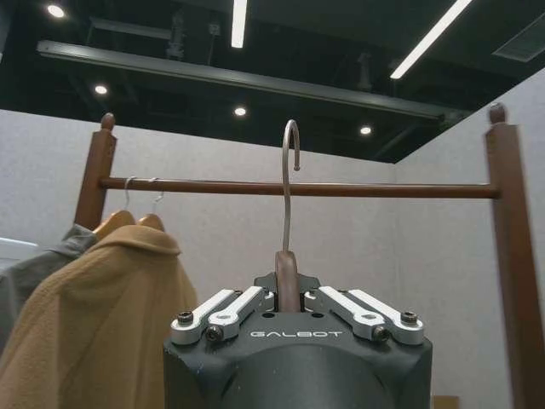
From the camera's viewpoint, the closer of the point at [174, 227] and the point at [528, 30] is the point at [174, 227].
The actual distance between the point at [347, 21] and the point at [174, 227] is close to 2.64 meters.
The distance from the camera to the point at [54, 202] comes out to 2.08 meters.
